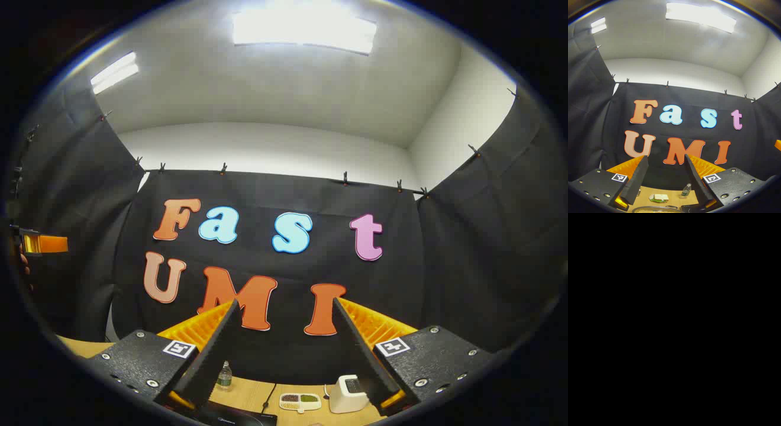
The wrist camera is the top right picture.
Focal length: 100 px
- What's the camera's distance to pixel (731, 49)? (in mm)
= 1352
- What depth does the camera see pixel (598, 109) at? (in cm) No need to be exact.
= 72
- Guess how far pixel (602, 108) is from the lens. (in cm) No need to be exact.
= 78
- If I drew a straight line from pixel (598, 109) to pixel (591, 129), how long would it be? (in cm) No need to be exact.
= 25
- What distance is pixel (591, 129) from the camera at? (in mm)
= 574
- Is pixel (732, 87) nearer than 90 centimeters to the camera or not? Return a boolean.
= False
